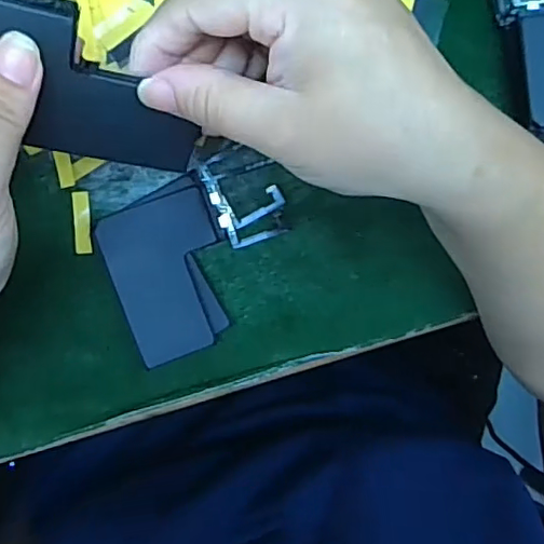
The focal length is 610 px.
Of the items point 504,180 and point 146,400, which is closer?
point 504,180

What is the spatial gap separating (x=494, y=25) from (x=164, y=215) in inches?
7.74

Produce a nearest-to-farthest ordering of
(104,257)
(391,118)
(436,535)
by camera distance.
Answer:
(391,118), (436,535), (104,257)

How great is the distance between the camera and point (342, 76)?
0.175 metres

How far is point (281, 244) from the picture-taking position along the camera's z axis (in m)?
0.311

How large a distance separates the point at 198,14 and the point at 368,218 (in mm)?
155

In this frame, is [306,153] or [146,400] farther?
[146,400]

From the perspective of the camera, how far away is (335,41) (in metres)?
0.172

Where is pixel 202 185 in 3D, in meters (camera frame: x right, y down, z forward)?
(-0.034, -0.042, 0.298)

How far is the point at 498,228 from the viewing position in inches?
8.35

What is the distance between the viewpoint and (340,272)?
317mm

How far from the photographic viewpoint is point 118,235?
0.955ft

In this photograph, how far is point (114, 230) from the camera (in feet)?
0.954

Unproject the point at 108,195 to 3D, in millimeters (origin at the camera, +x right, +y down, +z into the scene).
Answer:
(-80, -37, 299)

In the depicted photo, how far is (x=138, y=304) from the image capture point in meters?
0.295

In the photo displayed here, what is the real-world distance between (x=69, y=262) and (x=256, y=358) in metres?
0.104

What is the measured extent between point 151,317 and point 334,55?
167 millimetres

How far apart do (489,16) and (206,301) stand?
207mm

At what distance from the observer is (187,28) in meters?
0.192

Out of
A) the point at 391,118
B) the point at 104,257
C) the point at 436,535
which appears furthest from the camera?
the point at 104,257

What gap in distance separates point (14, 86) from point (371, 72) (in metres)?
0.111

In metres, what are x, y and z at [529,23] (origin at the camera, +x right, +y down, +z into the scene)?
(0.125, -0.121, 0.298)

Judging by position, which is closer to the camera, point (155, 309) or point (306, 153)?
point (306, 153)
